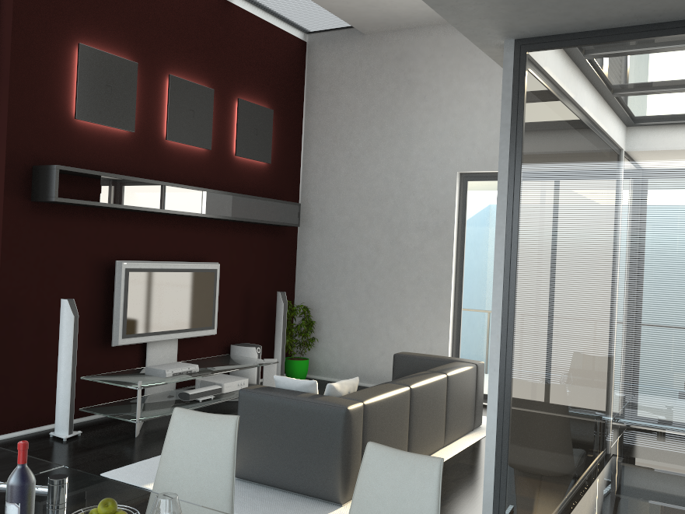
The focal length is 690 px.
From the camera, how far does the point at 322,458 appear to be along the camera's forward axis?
4551 millimetres

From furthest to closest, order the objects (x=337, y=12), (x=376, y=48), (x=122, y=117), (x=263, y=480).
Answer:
(x=376, y=48)
(x=337, y=12)
(x=122, y=117)
(x=263, y=480)

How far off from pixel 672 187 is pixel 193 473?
232 centimetres

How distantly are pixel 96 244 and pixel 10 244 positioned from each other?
860 millimetres

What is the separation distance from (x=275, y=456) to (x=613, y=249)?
9.13ft

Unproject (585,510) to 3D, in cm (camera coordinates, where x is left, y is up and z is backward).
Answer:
(-107, -112, -302)

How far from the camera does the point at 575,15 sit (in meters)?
2.88

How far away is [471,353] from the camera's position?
8146 mm

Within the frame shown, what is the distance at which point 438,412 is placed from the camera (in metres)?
5.80

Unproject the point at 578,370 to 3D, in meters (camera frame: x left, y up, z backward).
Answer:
(-1.05, -0.50, -3.05)

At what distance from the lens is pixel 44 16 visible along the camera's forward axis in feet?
19.4

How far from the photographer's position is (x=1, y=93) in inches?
225

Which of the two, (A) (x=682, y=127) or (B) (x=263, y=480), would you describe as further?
(B) (x=263, y=480)

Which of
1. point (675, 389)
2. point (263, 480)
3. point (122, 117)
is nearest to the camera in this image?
point (675, 389)

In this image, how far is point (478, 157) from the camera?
8.05m

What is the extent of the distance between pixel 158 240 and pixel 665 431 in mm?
5463

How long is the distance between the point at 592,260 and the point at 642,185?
1.25 feet

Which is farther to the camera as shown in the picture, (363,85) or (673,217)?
(363,85)

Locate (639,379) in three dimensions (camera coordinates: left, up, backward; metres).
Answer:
(-1.27, -0.52, -2.92)

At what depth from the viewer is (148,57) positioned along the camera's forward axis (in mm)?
6932

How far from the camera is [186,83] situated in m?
7.34

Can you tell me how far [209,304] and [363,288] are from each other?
2.11 m

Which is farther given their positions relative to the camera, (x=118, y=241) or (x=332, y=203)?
(x=332, y=203)
